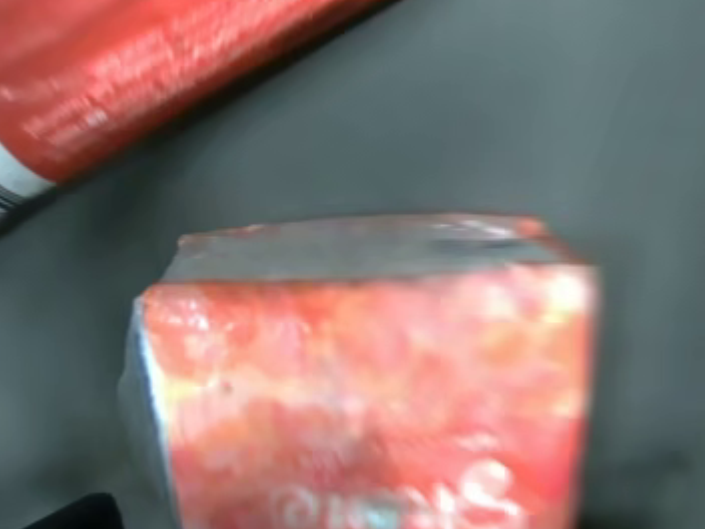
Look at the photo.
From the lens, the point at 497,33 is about 0.090 meters away.
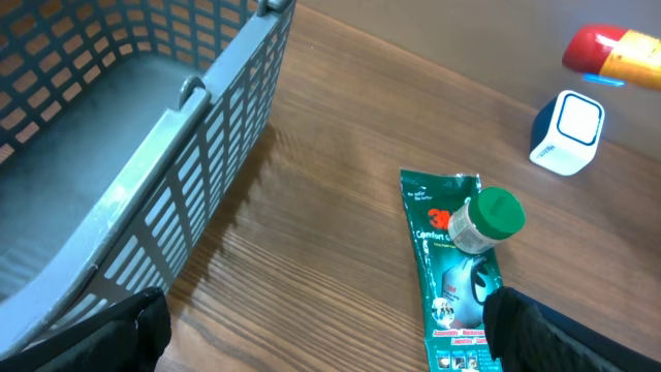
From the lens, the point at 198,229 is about 0.366 meters away.
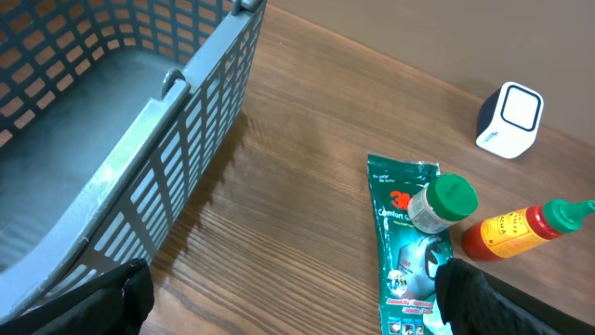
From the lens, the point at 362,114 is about 0.585 meters away.
